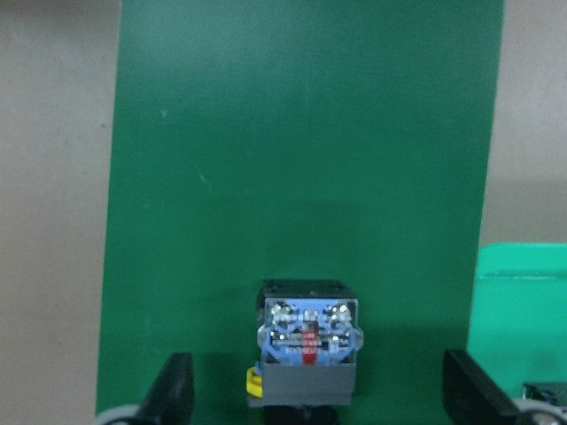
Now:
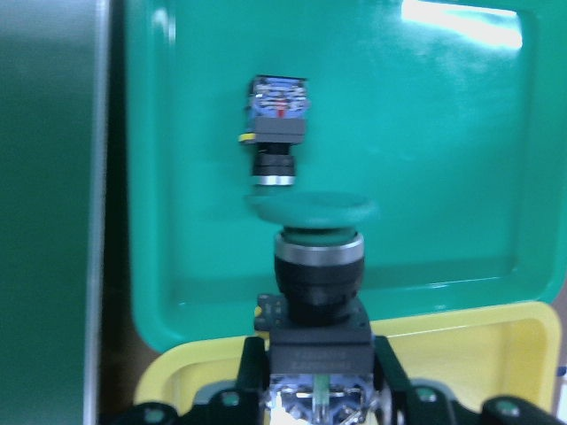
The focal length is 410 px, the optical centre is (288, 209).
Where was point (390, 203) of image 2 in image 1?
out of view
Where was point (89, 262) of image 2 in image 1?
out of view
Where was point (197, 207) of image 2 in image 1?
out of view
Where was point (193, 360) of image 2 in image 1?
out of view
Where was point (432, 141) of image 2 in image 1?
out of view
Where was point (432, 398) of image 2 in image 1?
on the gripper
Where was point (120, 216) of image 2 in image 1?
out of view
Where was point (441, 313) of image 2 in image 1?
out of view
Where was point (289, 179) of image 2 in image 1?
out of view
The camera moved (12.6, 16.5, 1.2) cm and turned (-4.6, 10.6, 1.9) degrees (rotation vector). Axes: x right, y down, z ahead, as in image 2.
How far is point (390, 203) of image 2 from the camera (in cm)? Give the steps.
In image 1: out of view, so can't triangulate
Depth by eye ~ 30.6 cm
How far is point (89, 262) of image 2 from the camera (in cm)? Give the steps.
In image 1: out of view, so can't triangulate
Depth by eye ~ 19.2 cm
